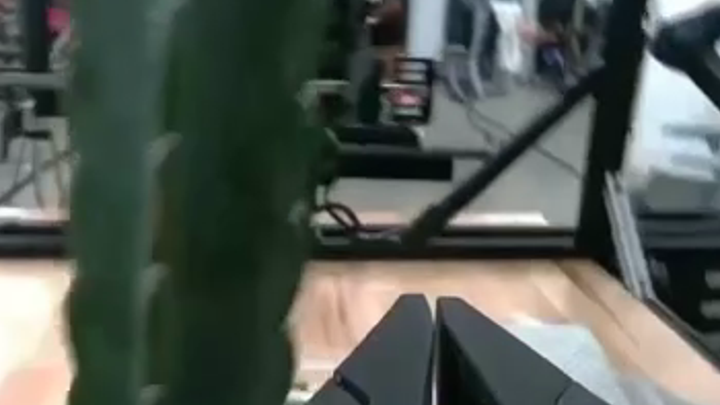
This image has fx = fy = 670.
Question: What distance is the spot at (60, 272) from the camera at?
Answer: 0.688 metres.

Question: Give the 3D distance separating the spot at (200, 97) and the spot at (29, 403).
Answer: 0.407 metres.

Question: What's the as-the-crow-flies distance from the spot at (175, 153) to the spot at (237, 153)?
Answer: 0.014 metres.

